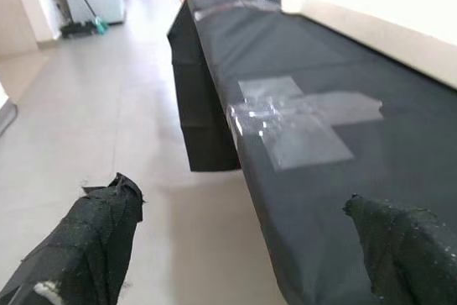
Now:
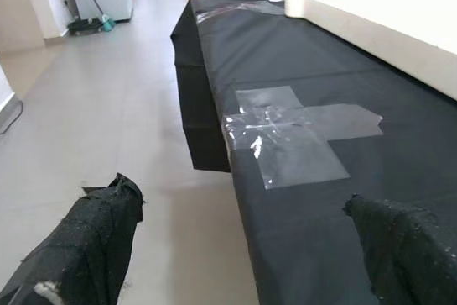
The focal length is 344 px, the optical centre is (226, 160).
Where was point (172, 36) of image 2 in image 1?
[169, 35]
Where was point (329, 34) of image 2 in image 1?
[326, 28]
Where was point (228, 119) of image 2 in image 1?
[233, 109]
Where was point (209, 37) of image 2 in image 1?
[208, 33]
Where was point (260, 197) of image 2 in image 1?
[270, 178]
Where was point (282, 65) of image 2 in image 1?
[282, 58]
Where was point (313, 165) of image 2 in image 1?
[318, 148]
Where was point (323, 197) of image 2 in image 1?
[329, 176]
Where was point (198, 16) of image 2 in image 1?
[195, 14]
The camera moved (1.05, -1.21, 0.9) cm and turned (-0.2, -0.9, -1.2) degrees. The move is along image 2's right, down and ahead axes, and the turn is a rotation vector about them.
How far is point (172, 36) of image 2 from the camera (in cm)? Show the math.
In image 1: (169, 35)
Lens distortion: small
Without the rotation = (169, 35) rotated by (0.2, 0.9, 1.2) degrees = (177, 33)
Parallax in x = 177 − 172 = 5 px, too small to triangulate
Depth ≈ 87.9 cm
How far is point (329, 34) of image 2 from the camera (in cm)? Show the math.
In image 1: (326, 28)
Lens distortion: small
Without the rotation = (326, 28) rotated by (0.2, 0.9, 1.2) degrees = (335, 28)
Parallax in x = 335 − 329 = 6 px, too small to triangulate
Depth ≈ 48.9 cm
